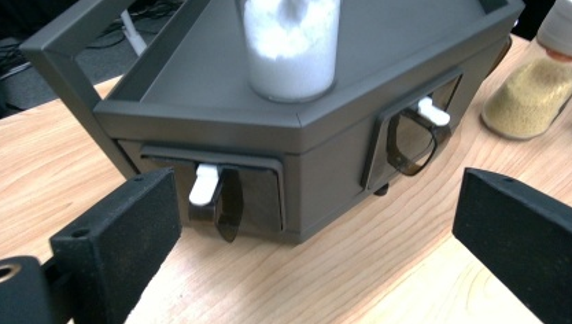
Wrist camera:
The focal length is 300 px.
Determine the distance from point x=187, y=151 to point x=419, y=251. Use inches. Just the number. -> 7.0
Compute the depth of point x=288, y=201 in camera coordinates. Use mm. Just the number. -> 172
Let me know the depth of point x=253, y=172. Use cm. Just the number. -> 14.4
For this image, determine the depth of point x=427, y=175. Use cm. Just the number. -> 26.2
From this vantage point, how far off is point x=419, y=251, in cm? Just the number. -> 21.9
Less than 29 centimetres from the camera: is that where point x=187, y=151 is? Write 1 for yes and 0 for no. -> 1
